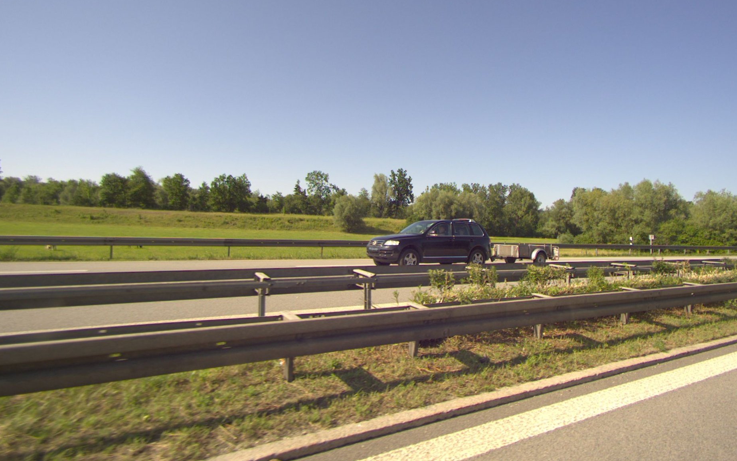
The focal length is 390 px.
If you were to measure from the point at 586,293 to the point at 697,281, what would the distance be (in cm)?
305

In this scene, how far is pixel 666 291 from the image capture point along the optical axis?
604 centimetres

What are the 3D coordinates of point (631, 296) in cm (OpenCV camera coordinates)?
(383, 92, 564)

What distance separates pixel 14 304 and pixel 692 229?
9907 cm

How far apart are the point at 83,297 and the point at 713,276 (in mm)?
9969

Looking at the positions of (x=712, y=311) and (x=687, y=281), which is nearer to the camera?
(x=687, y=281)

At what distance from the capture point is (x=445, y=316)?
397cm

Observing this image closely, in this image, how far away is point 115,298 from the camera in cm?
401

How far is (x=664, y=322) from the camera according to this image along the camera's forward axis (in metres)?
5.90

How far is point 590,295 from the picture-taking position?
16.5ft

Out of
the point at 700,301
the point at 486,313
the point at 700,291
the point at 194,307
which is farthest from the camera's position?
the point at 700,301

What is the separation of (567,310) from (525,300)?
0.84 meters

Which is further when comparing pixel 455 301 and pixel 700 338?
pixel 700 338

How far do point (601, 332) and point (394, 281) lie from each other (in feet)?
9.64

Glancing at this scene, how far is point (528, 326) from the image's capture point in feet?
17.5

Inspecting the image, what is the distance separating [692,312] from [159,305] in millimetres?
8734

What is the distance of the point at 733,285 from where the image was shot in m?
7.24

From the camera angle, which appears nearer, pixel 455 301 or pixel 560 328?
pixel 455 301

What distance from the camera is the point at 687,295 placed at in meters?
6.31

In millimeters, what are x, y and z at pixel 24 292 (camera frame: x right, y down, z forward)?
(-2901, 503, 3370)

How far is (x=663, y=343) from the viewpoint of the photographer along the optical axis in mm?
5103

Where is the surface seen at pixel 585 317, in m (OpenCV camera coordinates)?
(3.34, 1.29, 5.96)

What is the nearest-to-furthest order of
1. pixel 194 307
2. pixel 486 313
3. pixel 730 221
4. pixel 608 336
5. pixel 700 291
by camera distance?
pixel 486 313 < pixel 608 336 < pixel 194 307 < pixel 700 291 < pixel 730 221
